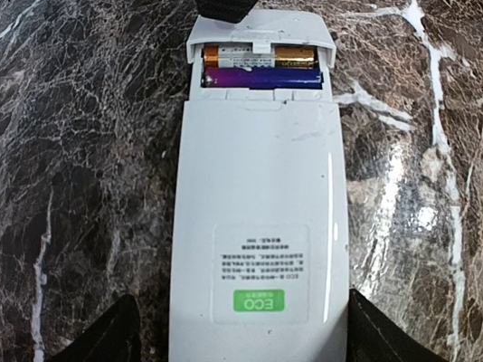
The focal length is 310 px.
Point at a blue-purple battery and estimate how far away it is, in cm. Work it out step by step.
Position in the image: (265, 79)
Edge pixels: (203, 78), (321, 78)
Apparent size = 321 - 203 = 118 px
Actual size ~ 4.3 cm
Depth = focal length * actual size / apparent size = 310 * 4.3 / 118 = 11.3 cm
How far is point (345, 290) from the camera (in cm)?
8.2
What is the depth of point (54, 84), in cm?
13.3
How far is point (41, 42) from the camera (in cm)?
14.4
